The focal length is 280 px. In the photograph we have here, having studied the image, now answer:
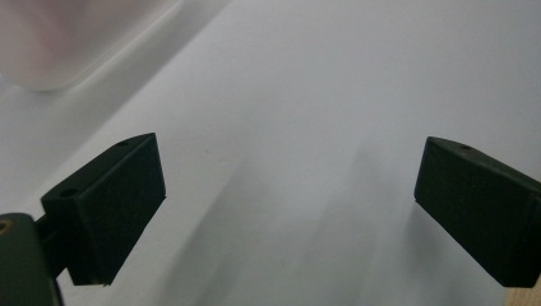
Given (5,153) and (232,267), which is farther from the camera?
(5,153)

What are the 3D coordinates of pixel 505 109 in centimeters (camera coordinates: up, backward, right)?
(2.2, -13.7, 11.8)

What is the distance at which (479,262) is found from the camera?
72mm

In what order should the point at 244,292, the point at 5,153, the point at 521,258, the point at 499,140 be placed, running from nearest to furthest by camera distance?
the point at 521,258 < the point at 244,292 < the point at 499,140 < the point at 5,153

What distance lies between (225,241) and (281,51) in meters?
0.114

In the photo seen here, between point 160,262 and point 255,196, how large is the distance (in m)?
0.049

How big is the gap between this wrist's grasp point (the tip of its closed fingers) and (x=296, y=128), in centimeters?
3.3

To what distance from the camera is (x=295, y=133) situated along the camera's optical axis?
14.0 centimetres

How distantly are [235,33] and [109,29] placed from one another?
0.075 meters

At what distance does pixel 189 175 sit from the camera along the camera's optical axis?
134 mm

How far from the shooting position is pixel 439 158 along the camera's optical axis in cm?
8.1

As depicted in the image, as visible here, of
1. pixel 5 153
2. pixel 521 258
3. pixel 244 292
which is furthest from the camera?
pixel 5 153

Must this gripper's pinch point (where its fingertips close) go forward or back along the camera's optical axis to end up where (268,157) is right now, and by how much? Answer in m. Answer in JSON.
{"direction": "forward", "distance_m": 0.023}

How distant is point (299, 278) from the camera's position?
10.9 centimetres

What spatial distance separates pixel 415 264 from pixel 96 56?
20.0 cm

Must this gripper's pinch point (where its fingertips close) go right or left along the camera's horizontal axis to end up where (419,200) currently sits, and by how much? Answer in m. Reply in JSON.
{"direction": "right", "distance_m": 0.039}

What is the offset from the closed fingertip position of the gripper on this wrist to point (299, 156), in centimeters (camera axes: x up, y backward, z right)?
(0.1, -2.2, 0.4)

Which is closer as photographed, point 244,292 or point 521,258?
point 521,258

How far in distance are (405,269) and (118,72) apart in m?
0.187

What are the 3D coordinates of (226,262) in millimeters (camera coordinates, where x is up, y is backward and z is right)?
(-45, -114, -18)

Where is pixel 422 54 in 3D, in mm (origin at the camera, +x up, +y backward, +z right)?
(57, -158, 88)

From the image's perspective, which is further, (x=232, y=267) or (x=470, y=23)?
(x=470, y=23)

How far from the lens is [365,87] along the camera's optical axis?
15.0cm

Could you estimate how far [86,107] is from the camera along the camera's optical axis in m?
0.160

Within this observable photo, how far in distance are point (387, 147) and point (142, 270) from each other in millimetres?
122

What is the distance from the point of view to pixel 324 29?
17.4 cm

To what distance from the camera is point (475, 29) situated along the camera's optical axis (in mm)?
164
